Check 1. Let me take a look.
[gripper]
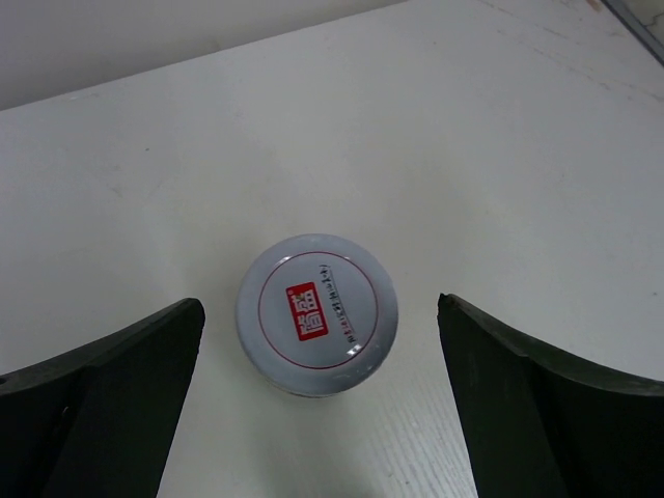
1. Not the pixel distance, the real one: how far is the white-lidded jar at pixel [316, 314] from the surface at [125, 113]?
Roughly 22.9cm.
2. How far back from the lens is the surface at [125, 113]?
Roughly 28.5cm.
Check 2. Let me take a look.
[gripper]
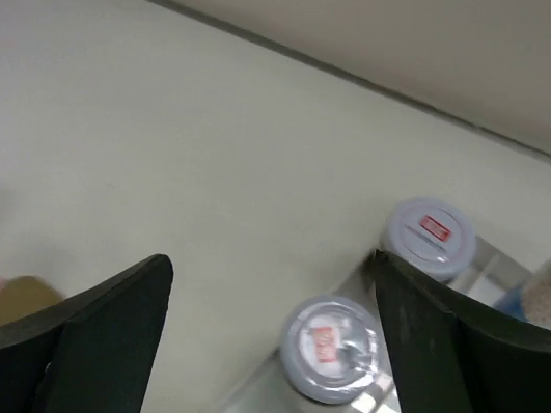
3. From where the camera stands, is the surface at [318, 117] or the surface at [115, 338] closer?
The surface at [115, 338].
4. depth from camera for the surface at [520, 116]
Roughly 45.1cm.
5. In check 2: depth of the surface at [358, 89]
Roughly 49.8cm.
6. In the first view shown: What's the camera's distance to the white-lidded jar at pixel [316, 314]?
Roughly 14.8cm.
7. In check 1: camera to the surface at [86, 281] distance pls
Roughly 23.9cm.
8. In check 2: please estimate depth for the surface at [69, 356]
Roughly 8.1cm.
